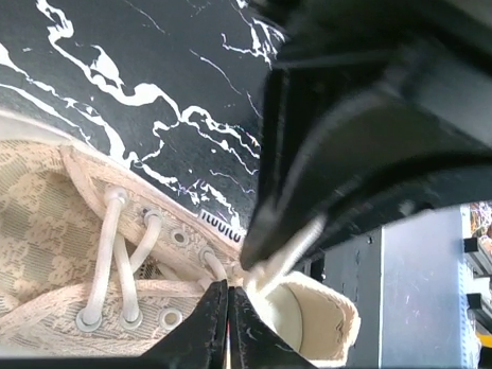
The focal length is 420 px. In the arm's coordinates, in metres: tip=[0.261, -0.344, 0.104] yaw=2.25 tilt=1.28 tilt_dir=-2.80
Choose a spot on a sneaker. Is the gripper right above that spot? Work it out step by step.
Sneaker: at (37, 250)
Where the gripper would land: (186, 299)
Gap right in the picture ≈ -0.048 m
Gap up in the picture ≈ 0.016 m
Picture right, in the arm's axes = (cos(yaw), sin(yaw)) = (cos(2.25), sin(2.25)) = (-0.628, 0.778)
Picture up, in the arm's axes = (-sin(yaw), cos(yaw)) = (-0.778, -0.628)
Move = gap right * picture right + gap up * picture up = -0.048 * (-0.628, 0.778) + 0.016 * (-0.778, -0.628) = (0.018, -0.047) m
Target = tip + move = (0.261, -0.344) + (0.018, -0.047) = (0.279, -0.391) m
Length of the move = sqrt(0.018^2 + (-0.047)^2) = 0.050 m
Lined up (within 0.02 m)? 0.050 >= 0.02, so no
